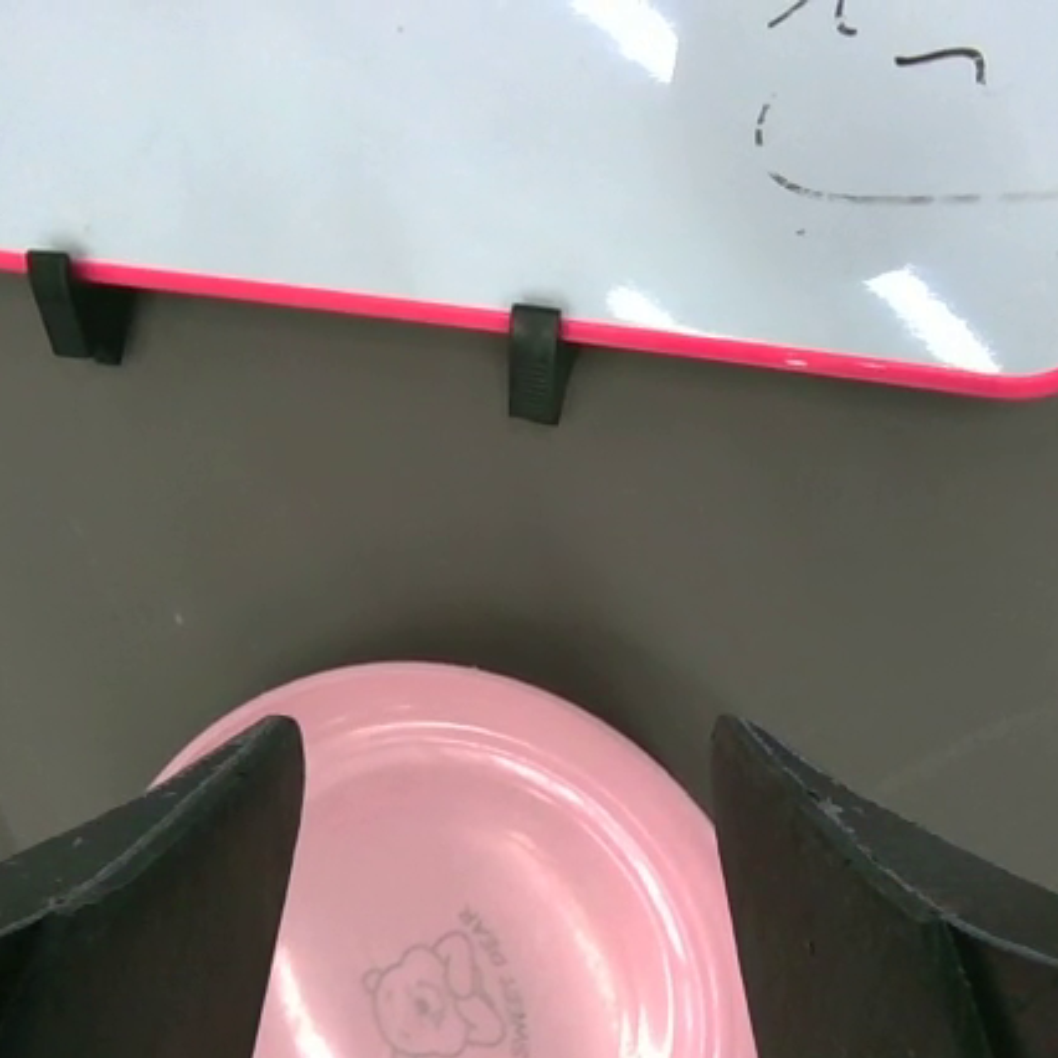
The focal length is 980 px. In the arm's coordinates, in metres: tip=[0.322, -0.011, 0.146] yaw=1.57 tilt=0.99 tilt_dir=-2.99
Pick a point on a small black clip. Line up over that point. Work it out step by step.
Small black clip: at (85, 311)
Going straight down, the gripper lands at: (604, 721)
Gap right in the picture: about -0.152 m
Gap up in the picture: about 0.118 m
Picture right, in the arm's axes = (cos(yaw), sin(yaw)) = (cos(1.57), sin(1.57)) = (0.001, 1.000)
Picture up, in the arm's axes = (-sin(yaw), cos(yaw)) = (-1.000, 0.001)
Move = gap right * picture right + gap up * picture up = -0.152 * (0.001, 1.000) + 0.118 * (-1.000, 0.001) = (-0.118, -0.152) m
New position = tip + move = (0.322, -0.011) + (-0.118, -0.152) = (0.204, -0.163) m
Length of the move = sqrt((-0.118)^2 + (-0.152)^2) = 0.192 m
Lined up before the move (within 0.02 m)? 0.192 >= 0.02, so no
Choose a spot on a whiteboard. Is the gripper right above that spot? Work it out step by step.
Whiteboard: at (912, 192)
Going straight down, the gripper lands at: (604, 721)
Gap right in the picture: about 0.075 m
Gap up in the picture: about 0.119 m
Picture right, in the arm's axes = (cos(yaw), sin(yaw)) = (cos(1.57), sin(1.57)) = (0.001, 1.000)
Picture up, in the arm's axes = (-sin(yaw), cos(yaw)) = (-1.000, 0.001)
Move = gap right * picture right + gap up * picture up = 0.075 * (0.001, 1.000) + 0.119 * (-1.000, 0.001) = (-0.119, 0.075) m
New position = tip + move = (0.322, -0.011) + (-0.119, 0.075) = (0.203, 0.064) m
Length of the move = sqrt((-0.119)^2 + 0.075^2) = 0.141 m
Lined up (within 0.02 m)? 0.141 >= 0.02, so no
